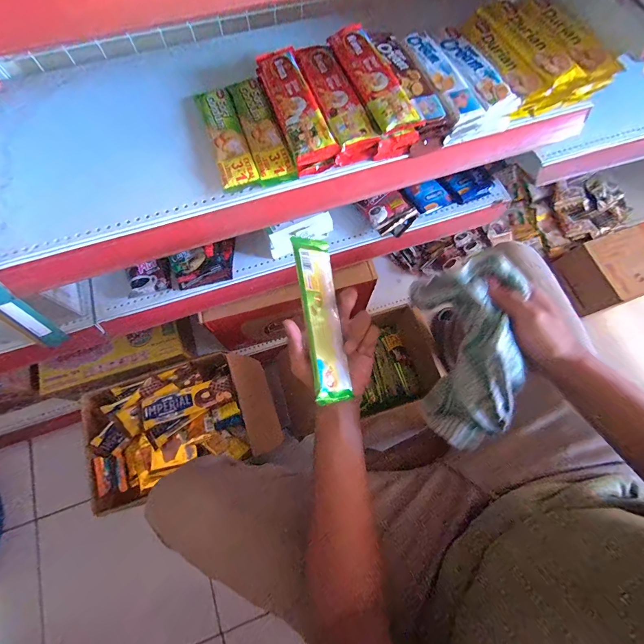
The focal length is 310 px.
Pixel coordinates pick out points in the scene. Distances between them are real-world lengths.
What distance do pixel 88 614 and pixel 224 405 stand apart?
32.58 inches

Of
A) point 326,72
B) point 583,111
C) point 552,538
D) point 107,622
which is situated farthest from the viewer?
point 107,622

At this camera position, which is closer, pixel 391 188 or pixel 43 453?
pixel 391 188

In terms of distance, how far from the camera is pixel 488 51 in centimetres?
46.6

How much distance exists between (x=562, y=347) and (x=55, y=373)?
0.960 metres

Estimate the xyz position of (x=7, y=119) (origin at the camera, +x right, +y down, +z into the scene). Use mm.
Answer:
(-463, -297, 460)

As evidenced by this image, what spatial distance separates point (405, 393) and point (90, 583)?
106.9 cm

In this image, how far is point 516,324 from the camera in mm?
319

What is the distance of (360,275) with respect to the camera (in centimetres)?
70.1

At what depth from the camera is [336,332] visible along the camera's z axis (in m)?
0.367

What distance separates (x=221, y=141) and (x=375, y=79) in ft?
0.735

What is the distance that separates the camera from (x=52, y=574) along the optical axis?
0.826 meters

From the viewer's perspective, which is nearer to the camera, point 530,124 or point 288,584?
point 288,584

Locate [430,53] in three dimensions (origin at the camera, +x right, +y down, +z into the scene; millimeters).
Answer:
(159, -393, 458)

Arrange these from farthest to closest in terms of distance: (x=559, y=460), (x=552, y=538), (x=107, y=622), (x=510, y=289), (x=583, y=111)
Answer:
(x=107, y=622), (x=583, y=111), (x=559, y=460), (x=552, y=538), (x=510, y=289)

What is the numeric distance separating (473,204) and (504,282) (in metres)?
0.444

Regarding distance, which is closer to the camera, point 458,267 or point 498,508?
point 498,508

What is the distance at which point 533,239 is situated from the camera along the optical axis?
945mm

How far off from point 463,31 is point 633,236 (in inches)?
31.63

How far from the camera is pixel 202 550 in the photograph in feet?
1.330

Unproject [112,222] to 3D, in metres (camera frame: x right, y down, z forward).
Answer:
(-0.273, -0.129, 0.406)

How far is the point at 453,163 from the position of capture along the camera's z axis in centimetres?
47.0

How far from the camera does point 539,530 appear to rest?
0.357m
